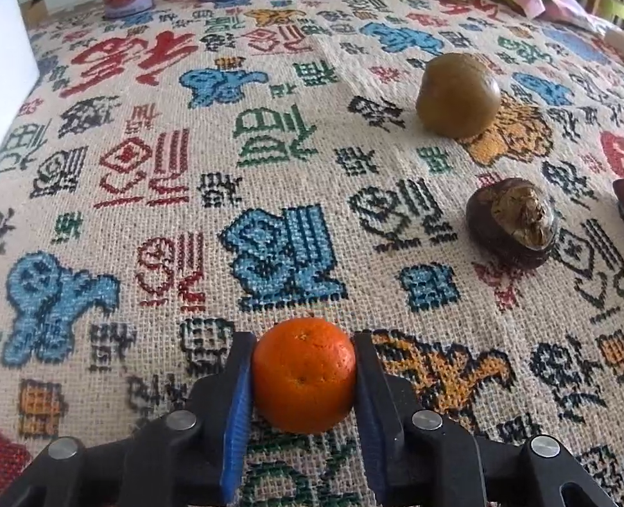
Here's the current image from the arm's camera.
From this vantage point, how far off is the small orange? Use cm. Answer in JSON. Answer: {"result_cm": 10.1}
If you measured from the camera, would the spot at (580, 170) or the spot at (465, 389) be closer? Answer in JSON. Answer: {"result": "spot at (465, 389)"}
What's the depth of the patterned tablecloth located at (190, 217) in this frame? Use cm. Answer in JSON. Answer: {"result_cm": 17.0}
Which sits in front relative to the camera, the spot at (590, 272) or the spot at (174, 172)? Answer in JSON. Answer: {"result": "spot at (590, 272)"}
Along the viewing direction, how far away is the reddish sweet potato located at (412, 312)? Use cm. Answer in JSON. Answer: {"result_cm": null}
Point to the round olive-green fruit, then give the depth in cm. Answer in JSON. Answer: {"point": [459, 95], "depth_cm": 18.2}
